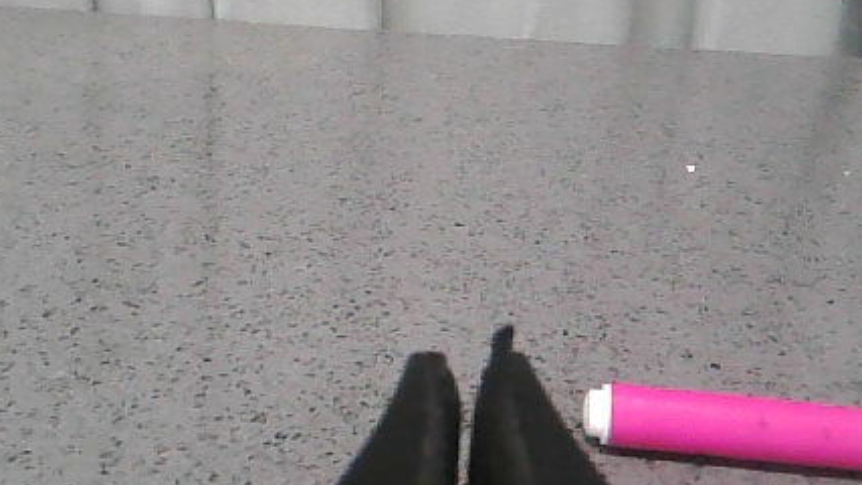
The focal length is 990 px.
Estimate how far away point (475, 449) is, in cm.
10.0
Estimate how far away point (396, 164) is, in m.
0.43
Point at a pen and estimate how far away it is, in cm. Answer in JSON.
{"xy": [628, 417], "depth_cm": 25.4}
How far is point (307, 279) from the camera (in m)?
0.33
